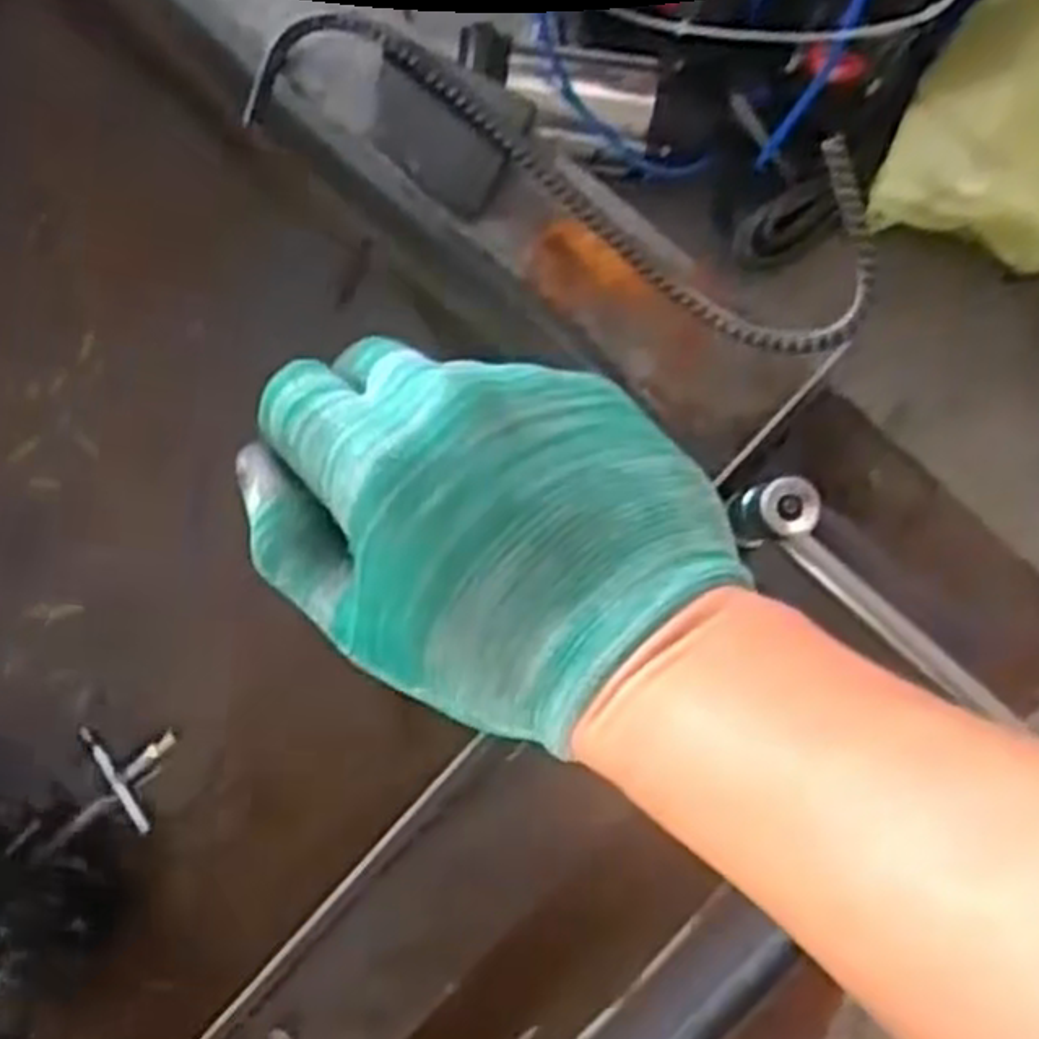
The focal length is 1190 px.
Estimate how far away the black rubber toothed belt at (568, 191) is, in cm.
36.6
